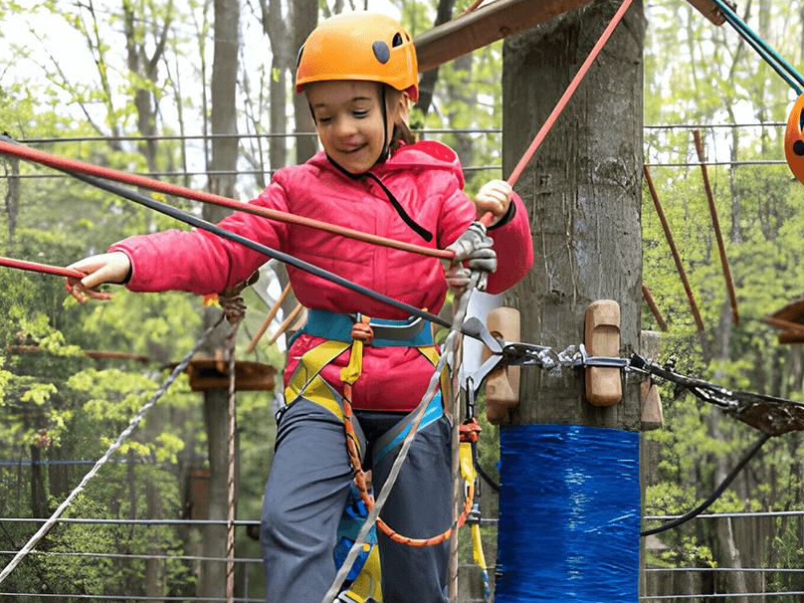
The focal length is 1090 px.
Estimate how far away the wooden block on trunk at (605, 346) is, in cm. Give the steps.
Endpoints: (602, 299), (604, 406)
True size ~ 31.4 cm
Size in pixels = sqrt((604 - 602)**2 + (406 - 299)**2) = 107 px
Distance = focal length * true size / size in pixels = 1090 * 31.4 / 107 = 319.9 cm
